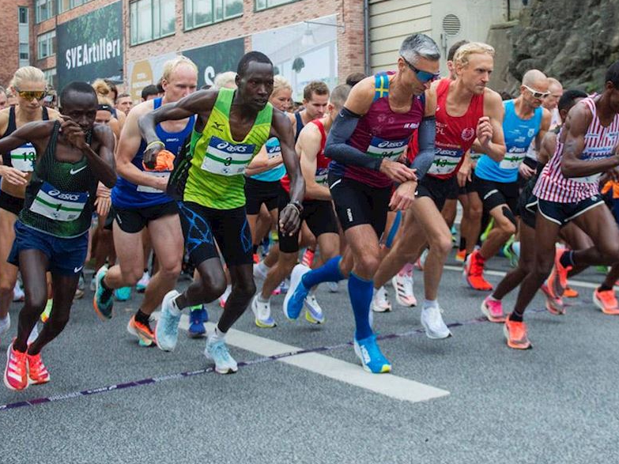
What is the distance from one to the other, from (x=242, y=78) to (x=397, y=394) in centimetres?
206

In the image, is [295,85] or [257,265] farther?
[295,85]

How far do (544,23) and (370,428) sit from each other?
60.7ft

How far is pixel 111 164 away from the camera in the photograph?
525 cm

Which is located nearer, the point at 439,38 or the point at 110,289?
the point at 110,289

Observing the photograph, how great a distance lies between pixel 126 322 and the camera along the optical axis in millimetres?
7858

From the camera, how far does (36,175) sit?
531 centimetres

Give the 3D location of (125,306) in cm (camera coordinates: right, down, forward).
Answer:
(-175, 70, 871)

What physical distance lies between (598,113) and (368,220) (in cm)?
189

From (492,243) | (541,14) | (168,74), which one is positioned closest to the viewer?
(168,74)

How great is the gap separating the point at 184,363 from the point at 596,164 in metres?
3.08

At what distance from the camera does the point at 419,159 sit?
227 inches

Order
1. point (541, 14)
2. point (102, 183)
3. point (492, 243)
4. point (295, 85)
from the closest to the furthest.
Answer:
1. point (102, 183)
2. point (492, 243)
3. point (541, 14)
4. point (295, 85)

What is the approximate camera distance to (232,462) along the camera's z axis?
13.4ft

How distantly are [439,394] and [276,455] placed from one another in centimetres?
129

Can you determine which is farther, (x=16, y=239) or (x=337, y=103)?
(x=337, y=103)

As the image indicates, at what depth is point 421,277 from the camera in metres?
10.5

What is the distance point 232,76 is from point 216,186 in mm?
1833

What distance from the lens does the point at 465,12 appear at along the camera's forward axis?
80.3 feet

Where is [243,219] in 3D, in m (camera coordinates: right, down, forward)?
(-0.42, -0.08, 5.79)

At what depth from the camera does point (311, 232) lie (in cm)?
786

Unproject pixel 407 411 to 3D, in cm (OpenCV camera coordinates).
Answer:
(52, 94, 477)

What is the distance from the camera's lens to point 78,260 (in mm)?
5461
